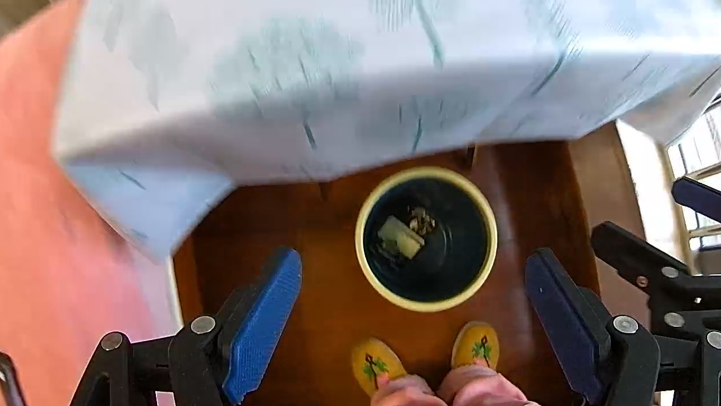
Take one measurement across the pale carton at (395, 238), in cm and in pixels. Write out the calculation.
True size ≈ 10.1 cm
Edge pixels: (381, 227), (415, 254)
Size in the image = √((415 − 381)² + (254 − 227)²) = 43 px
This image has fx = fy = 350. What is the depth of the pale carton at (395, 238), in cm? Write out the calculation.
Distance from the camera = focal length × true size / size in the image = 350 × 10.1 / 43 = 82.2 cm
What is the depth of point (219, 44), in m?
0.180
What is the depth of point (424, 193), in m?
0.730
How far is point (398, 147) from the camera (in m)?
0.301
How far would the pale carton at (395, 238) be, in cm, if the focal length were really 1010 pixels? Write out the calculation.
Distance from the camera = focal length × true size / size in the image = 1010 × 10.1 / 43 = 237.2 cm
